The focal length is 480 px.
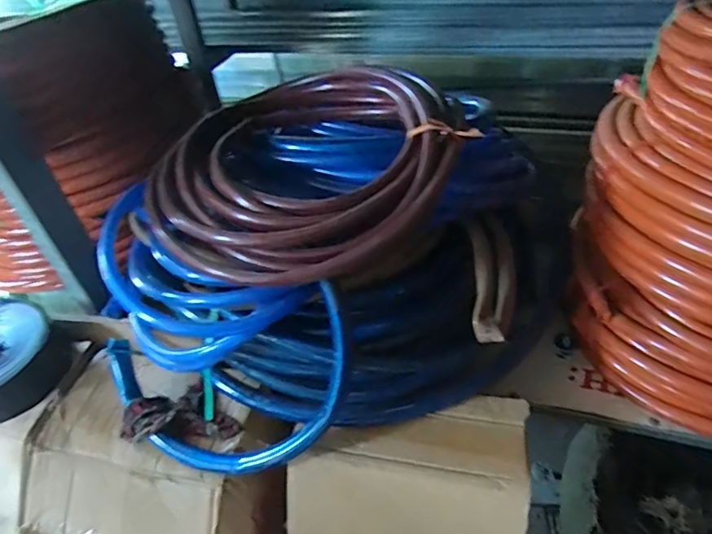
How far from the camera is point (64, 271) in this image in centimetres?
112.2

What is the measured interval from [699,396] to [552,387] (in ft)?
0.773

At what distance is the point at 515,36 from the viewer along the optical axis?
1431 mm

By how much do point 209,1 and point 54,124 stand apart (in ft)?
2.310

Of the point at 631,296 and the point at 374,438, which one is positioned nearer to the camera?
the point at 374,438

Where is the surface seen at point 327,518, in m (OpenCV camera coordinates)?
(-0.046, 0.413, 0.783)

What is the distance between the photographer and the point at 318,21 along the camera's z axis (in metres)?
1.466

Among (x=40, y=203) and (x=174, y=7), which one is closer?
(x=40, y=203)

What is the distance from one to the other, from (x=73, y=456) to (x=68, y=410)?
0.087 m

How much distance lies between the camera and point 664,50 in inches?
30.17

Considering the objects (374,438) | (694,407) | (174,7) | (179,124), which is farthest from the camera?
(174,7)

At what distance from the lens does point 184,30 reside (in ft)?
4.353

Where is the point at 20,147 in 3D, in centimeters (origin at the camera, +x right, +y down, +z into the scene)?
(-62.4, -22.2, 89.0)

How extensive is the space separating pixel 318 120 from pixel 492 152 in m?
0.332

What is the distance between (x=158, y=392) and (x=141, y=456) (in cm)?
12.0

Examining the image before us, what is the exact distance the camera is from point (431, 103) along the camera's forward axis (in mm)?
776

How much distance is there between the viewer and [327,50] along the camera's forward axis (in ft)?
4.887

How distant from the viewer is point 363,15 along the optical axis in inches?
57.47

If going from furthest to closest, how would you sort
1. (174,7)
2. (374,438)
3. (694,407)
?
(174,7), (694,407), (374,438)

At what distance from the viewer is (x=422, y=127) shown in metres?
0.707

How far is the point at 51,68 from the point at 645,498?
1431 mm

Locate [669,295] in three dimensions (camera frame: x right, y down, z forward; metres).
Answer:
(0.538, 0.048, 0.821)

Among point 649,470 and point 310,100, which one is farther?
point 649,470
